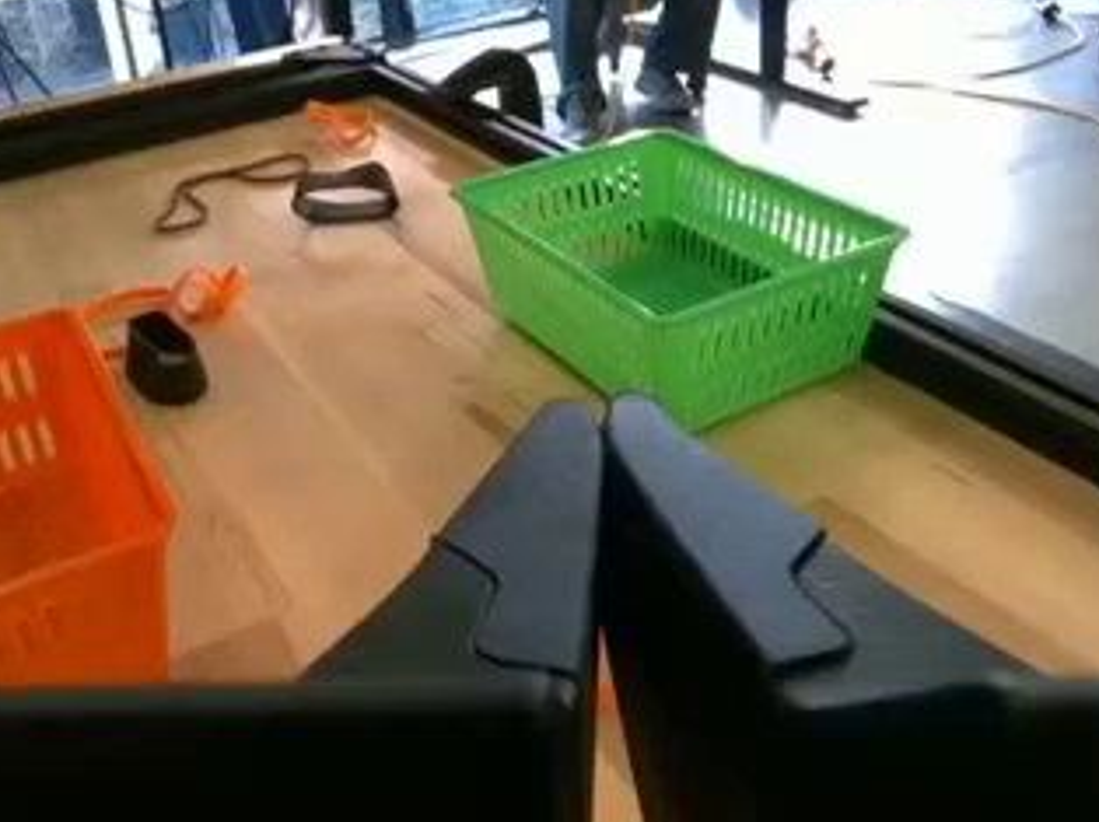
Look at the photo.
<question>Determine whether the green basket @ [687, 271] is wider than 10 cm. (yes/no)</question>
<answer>Yes.</answer>
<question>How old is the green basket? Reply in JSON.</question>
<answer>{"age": null, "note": "can't tell from the photo"}</answer>
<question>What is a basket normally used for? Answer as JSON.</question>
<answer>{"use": "holding and carrying things"}</answer>
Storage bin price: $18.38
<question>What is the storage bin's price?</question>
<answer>$18.38</answer>
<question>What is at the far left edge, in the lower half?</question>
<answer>It is an orange plastic basket, partly out of view.</answer>
